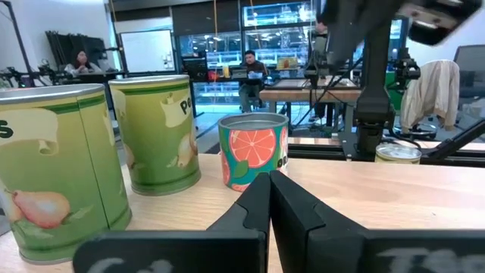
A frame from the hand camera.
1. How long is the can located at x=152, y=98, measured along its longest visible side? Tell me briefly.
It comes to about 4.0 inches.
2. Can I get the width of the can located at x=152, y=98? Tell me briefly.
Looks like 2.4 inches.
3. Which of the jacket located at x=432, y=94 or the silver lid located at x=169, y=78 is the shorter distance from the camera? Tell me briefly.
The silver lid, it seems.
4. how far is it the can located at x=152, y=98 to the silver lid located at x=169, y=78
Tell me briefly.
roughly 1.0 inches
